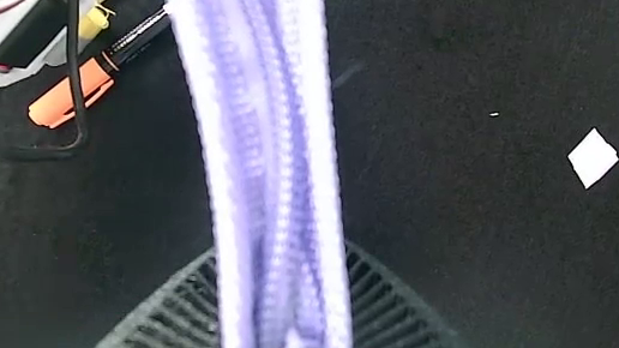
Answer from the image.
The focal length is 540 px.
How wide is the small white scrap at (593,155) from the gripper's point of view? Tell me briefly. I'd say 0.9 in.
